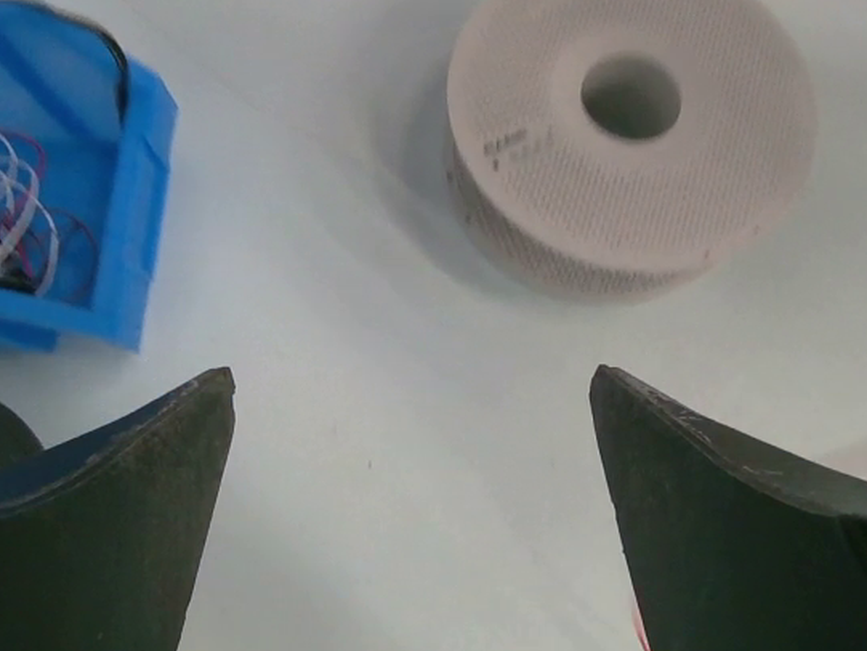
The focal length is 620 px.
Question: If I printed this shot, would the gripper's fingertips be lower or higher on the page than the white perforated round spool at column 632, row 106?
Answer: lower

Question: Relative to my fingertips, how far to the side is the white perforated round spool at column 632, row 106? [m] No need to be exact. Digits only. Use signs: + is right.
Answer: 0.13

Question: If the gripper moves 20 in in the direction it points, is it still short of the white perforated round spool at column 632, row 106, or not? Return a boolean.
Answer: false

